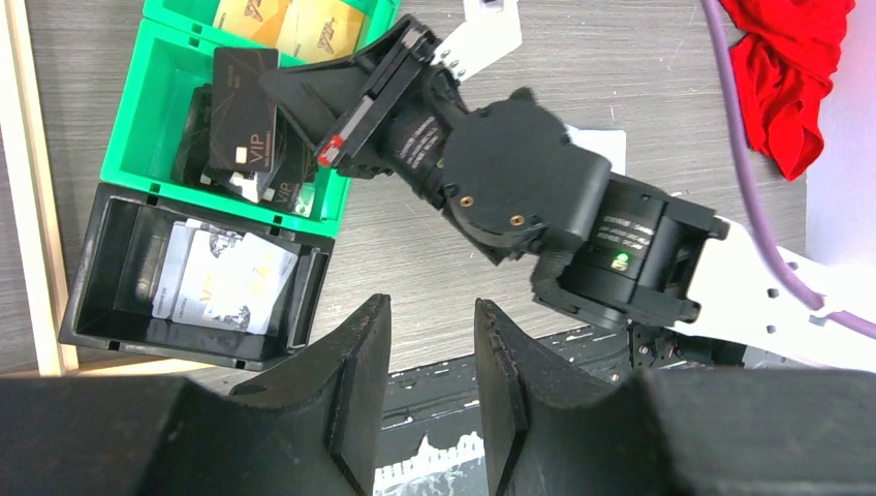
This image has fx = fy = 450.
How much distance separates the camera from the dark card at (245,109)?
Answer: 315 mm
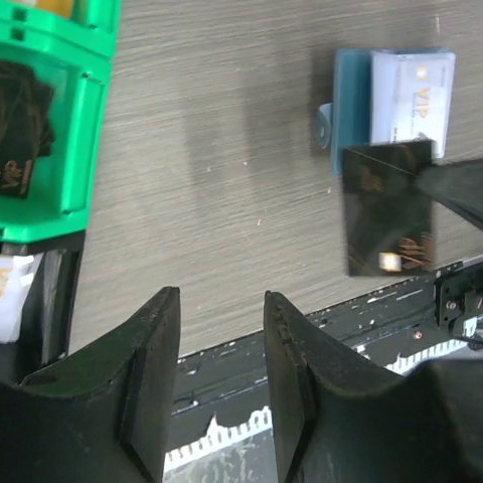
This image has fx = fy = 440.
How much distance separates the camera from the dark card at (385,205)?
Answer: 264 mm
